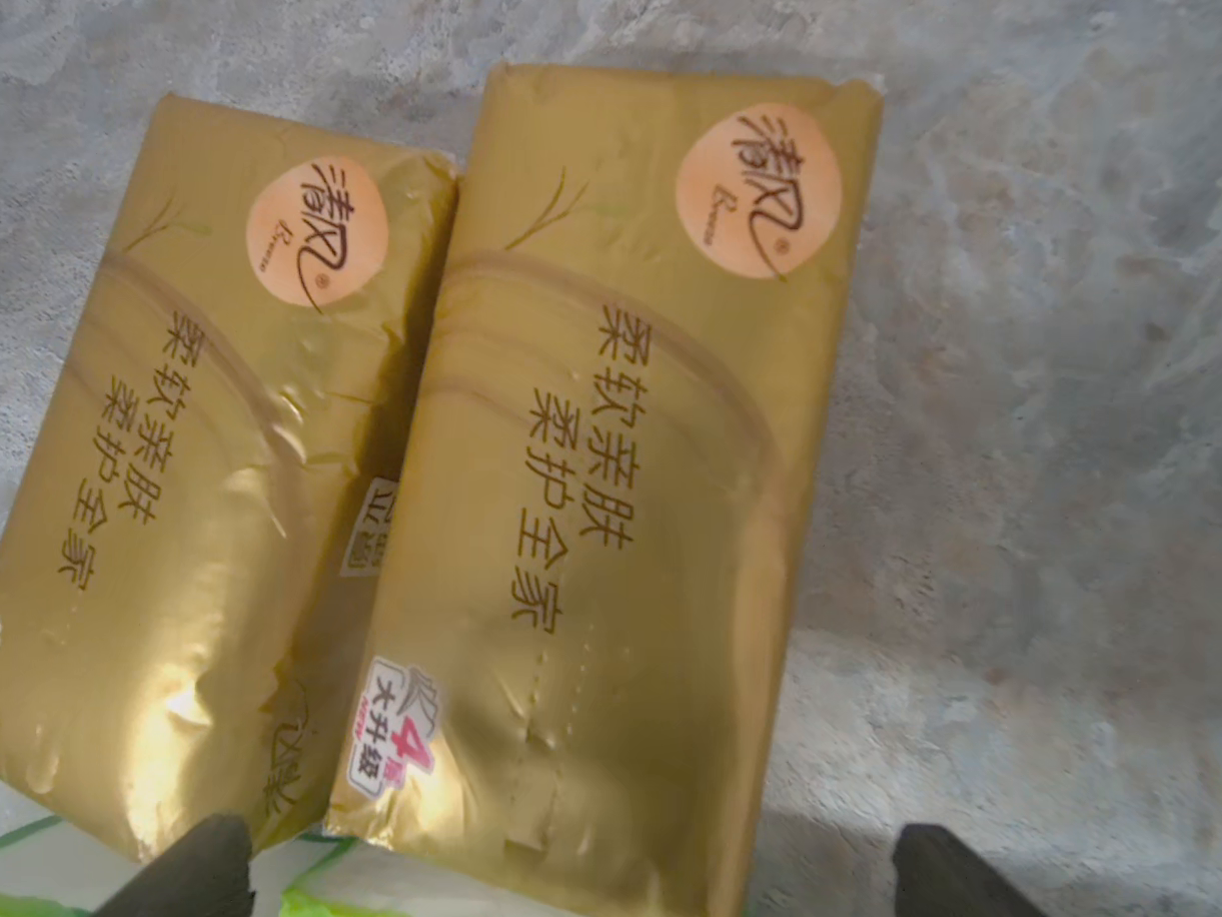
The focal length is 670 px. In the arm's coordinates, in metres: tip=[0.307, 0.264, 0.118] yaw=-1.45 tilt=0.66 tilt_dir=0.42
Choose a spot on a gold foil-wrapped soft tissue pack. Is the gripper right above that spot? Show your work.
Gold foil-wrapped soft tissue pack: pixel (579, 624)
Going straight down, the gripper lands at: (604, 791)
Gap right in the image ≈ -0.005 m
Gap up in the image ≈ 0.028 m
Image right, in the arm's axes = (cos(yaw), sin(yaw)) = (cos(-1.45), sin(-1.45)) = (0.121, -0.993)
Image up, in the arm's axes = (-sin(yaw), cos(yaw)) = (0.993, 0.121)
Move = gap right * image right + gap up * image up = -0.005 * (0.121, -0.993) + 0.028 * (0.993, 0.121) = (0.027, 0.008) m
Goal = tip + move = (0.307, 0.264) + (0.027, 0.008) = (0.334, 0.272) m
Distance to move = sqrt(0.027^2 + 0.008^2) = 0.028 m
Lined up (within 0.02 m)? 0.028 >= 0.02, so no
